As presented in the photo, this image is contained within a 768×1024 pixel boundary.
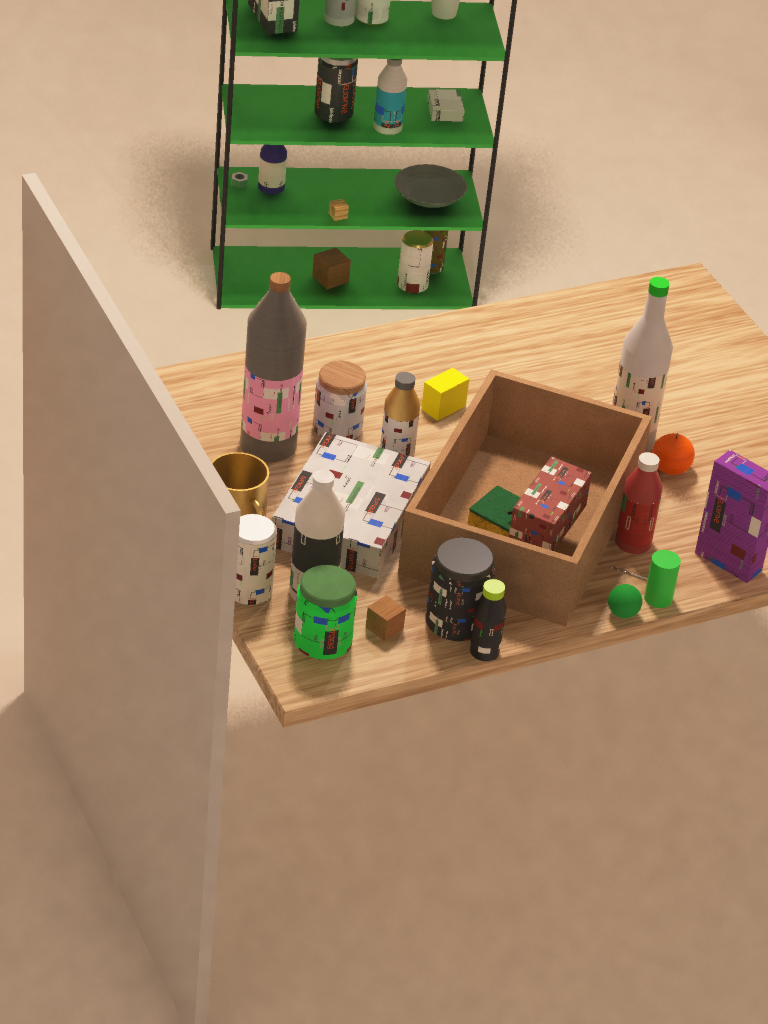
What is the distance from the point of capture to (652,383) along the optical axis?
397.5 centimetres

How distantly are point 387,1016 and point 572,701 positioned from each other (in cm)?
79.7

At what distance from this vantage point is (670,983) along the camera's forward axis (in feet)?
13.437

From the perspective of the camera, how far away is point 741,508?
3.784m

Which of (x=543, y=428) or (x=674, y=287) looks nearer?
(x=543, y=428)

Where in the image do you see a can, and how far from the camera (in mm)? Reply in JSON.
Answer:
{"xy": [255, 559], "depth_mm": 3655}

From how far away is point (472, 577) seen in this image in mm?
3616

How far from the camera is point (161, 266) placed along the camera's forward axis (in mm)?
5492

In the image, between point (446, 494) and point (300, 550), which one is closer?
point (300, 550)

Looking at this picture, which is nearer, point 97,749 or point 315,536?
point 315,536

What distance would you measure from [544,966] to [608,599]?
2.265 feet

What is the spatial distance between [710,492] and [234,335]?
1738mm

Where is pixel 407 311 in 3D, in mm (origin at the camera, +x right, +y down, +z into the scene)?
(49, -420, 5443)

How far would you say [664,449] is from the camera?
399.5 cm

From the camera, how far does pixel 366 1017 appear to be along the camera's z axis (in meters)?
3.991

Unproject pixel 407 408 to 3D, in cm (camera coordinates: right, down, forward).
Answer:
(3.5, -15.6, 391.5)

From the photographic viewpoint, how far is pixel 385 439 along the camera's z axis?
3961 millimetres

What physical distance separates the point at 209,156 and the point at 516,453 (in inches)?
79.93
